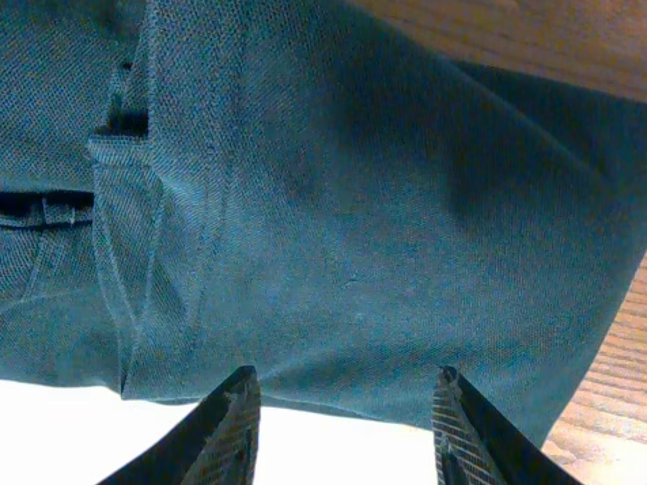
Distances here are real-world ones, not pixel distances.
Question: distance from pixel (589,178) to pixel (267,466)? Reply in plain English.
Answer: Pixel (589,178) and pixel (267,466) are 0.192 meters apart.

Question: Looking at this photo, what's the depth of pixel (267,466)? Reply in plain English.
Answer: The camera depth at pixel (267,466) is 0.219 meters.

Question: which is deeper pixel (490,415) or pixel (431,181)
Reply in plain English.
Answer: Out of pixel (490,415) and pixel (431,181), the one further from the camera is pixel (431,181).

